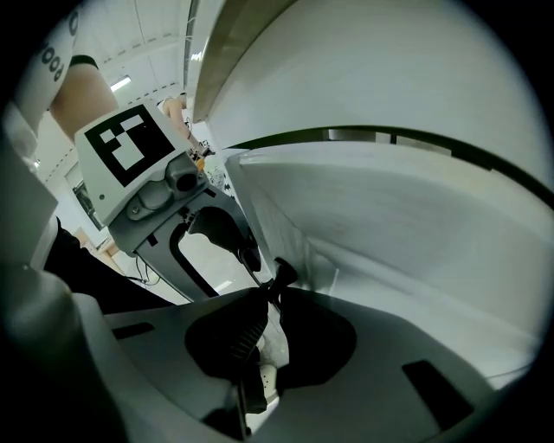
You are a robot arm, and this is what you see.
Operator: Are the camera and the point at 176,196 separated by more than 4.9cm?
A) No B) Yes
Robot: B
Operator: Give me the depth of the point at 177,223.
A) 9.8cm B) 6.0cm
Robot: A
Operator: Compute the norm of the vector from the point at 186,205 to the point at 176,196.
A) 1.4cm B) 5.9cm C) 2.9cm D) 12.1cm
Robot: A
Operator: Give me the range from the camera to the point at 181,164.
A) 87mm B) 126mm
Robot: A
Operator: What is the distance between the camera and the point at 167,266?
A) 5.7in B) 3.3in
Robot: B
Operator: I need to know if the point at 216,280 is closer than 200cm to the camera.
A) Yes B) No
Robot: A
